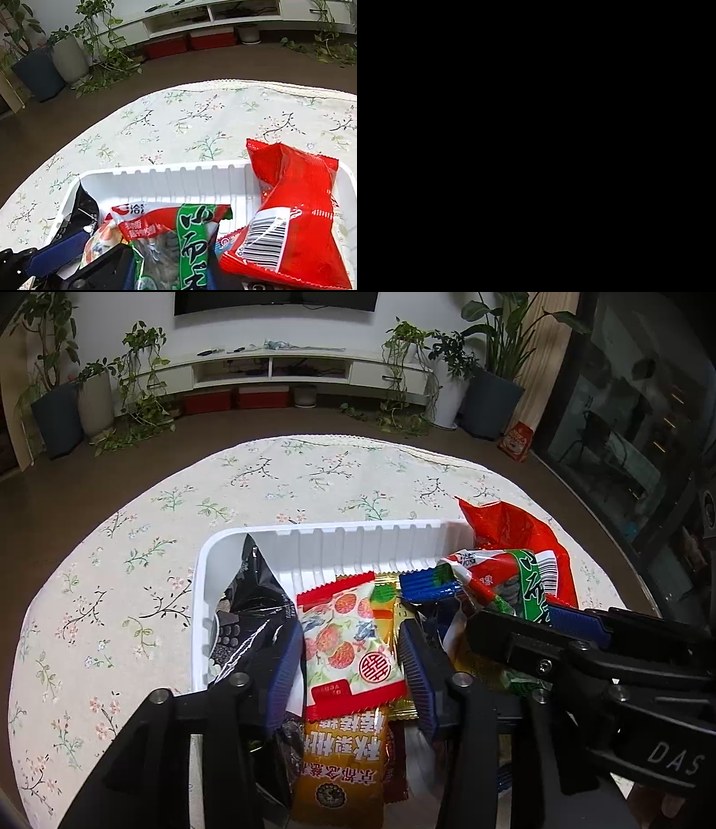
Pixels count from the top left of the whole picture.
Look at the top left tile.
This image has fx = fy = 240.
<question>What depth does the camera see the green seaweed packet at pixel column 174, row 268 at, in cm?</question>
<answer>10.4 centimetres</answer>
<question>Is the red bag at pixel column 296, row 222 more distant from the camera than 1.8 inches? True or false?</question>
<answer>true</answer>
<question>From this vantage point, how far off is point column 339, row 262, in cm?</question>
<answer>8.4 centimetres</answer>
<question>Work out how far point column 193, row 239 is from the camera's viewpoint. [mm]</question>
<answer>109 millimetres</answer>
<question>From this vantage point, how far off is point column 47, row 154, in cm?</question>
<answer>142.7 centimetres</answer>
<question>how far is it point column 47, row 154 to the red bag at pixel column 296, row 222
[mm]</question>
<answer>1619 millimetres</answer>
